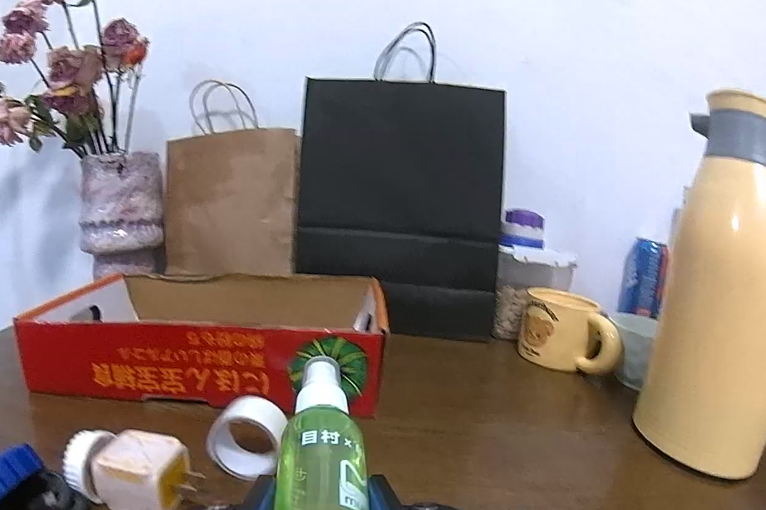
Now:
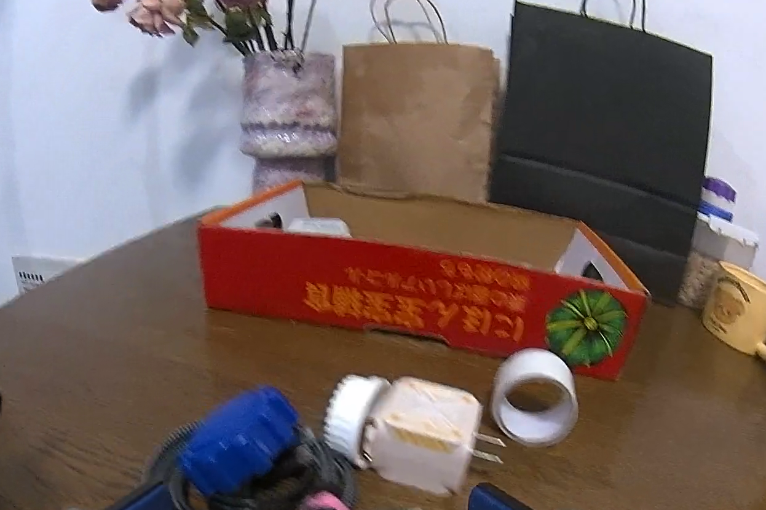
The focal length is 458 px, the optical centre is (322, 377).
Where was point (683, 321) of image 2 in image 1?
[494, 352]
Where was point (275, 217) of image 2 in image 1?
[93, 309]
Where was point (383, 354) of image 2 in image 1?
[154, 418]
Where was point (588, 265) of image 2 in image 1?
[369, 316]
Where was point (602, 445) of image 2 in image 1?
hidden
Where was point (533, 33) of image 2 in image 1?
[324, 106]
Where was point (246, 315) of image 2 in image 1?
[56, 395]
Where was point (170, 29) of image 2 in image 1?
[19, 138]
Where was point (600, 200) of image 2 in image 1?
[396, 253]
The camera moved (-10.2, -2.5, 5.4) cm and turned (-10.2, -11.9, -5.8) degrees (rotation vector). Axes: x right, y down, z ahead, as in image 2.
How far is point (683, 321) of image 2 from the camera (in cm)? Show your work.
In image 1: (494, 352)
Lens distortion: too large to triangulate
Depth by eye ~ 40.2 cm
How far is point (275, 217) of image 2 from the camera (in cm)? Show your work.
In image 1: (93, 309)
Lens distortion: too large to triangulate
Depth by eye ~ 44.1 cm
